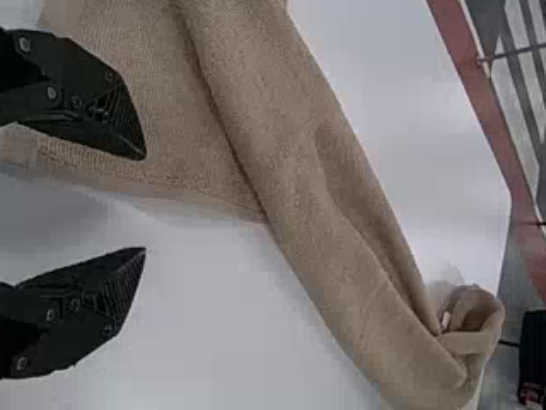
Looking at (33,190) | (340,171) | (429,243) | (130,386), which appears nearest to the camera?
(33,190)

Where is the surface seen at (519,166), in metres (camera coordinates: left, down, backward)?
(-2.777, -0.433, -4.114)

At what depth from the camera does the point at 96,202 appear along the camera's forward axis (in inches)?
8.13

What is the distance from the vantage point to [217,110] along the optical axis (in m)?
0.257

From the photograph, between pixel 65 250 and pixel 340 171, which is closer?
pixel 65 250

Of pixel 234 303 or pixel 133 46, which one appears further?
pixel 234 303

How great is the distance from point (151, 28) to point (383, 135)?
285 millimetres

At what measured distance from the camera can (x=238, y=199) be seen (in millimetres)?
270

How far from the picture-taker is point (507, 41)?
12.466 ft

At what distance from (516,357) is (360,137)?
4932mm

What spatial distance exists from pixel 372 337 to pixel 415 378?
0.340 feet

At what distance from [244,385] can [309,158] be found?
181 mm

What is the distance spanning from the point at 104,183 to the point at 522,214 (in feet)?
16.507

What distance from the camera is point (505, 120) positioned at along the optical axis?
3751 millimetres

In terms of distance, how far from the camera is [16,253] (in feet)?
0.592

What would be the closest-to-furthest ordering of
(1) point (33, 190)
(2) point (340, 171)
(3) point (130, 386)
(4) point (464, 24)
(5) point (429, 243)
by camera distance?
(1) point (33, 190) < (3) point (130, 386) < (2) point (340, 171) < (5) point (429, 243) < (4) point (464, 24)

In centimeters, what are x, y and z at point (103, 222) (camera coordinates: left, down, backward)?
(9.6, 1.0, -20.9)

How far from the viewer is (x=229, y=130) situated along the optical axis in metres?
0.250

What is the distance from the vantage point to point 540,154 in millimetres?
4790

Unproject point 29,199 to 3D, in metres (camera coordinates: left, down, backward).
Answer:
(0.122, -0.003, -0.185)

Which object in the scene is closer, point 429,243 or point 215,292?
point 215,292

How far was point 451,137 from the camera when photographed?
56.9 centimetres

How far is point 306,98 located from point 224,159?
80 millimetres
